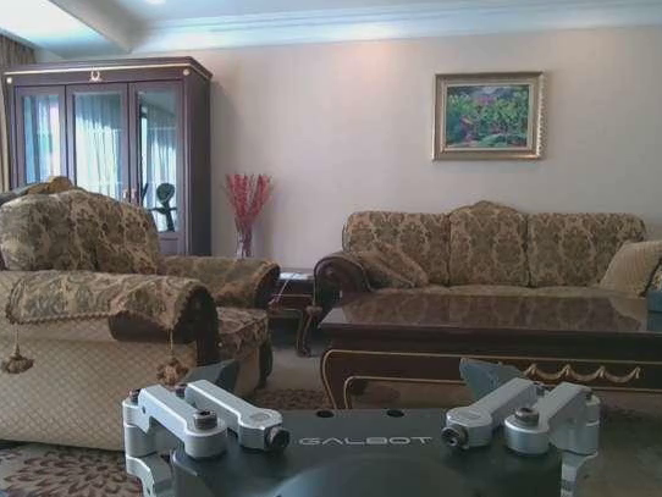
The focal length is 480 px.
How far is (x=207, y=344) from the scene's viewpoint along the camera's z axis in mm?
1724

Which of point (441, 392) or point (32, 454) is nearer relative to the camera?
point (32, 454)

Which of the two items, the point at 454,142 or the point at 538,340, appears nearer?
the point at 538,340

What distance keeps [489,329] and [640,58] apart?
3.076 meters

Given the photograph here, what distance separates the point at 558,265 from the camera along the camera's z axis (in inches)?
131.21

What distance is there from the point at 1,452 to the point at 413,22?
3718 mm

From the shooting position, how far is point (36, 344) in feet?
5.534

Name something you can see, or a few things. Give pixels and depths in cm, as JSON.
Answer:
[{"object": "table", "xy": [518, 325], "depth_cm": 167.8}]

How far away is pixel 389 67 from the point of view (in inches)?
149.99

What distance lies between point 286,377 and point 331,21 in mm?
2776

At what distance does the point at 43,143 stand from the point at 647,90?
4644 mm

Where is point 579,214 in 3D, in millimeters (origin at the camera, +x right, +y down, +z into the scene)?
(1750, -240, 3423)

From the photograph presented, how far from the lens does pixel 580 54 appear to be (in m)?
3.622

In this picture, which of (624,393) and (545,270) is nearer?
(624,393)

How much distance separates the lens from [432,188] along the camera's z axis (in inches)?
149.44

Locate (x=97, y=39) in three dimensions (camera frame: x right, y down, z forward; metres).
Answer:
(-1.853, -1.654, 3.808)

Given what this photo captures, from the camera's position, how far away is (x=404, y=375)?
1.709m

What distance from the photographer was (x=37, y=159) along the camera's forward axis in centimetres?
386.1
